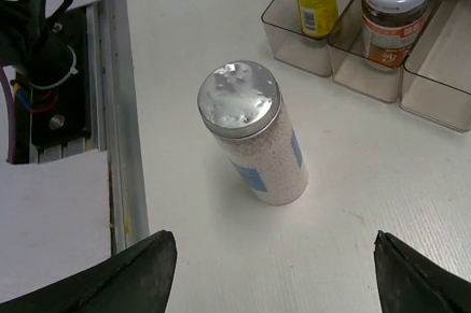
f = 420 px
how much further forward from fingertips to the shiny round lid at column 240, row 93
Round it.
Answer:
16 cm
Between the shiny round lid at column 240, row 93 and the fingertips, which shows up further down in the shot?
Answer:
the fingertips
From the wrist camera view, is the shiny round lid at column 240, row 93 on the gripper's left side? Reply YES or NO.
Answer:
YES
